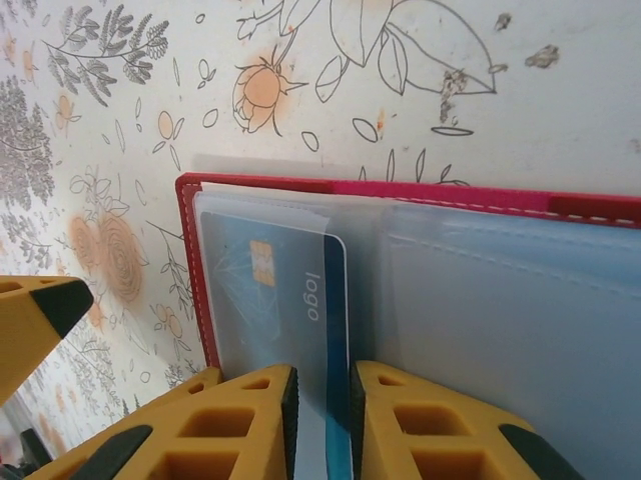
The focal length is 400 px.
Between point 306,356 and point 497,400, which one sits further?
point 306,356

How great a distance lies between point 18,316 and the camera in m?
0.162

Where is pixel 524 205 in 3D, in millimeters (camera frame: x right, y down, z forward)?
(34, -6, 66)

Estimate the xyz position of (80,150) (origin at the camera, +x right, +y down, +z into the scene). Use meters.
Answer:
(-0.113, -0.042, 0.183)

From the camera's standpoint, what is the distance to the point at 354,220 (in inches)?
3.38

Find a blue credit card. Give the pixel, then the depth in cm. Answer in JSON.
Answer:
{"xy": [289, 291], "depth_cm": 9.9}

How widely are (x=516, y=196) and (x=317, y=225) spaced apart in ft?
0.136

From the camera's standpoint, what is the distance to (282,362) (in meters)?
0.108

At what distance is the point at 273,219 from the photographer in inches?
3.83

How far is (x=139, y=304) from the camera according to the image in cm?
17.5

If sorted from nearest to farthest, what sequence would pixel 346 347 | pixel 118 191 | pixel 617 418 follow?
pixel 617 418 → pixel 346 347 → pixel 118 191

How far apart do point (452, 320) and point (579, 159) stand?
0.116 feet

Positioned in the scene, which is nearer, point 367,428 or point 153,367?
point 367,428

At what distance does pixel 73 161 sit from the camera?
0.631 ft

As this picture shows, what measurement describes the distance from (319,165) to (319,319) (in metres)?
0.037

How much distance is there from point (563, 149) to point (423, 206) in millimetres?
25

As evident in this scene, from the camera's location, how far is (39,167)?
0.226 meters

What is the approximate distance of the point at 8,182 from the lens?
0.905 feet
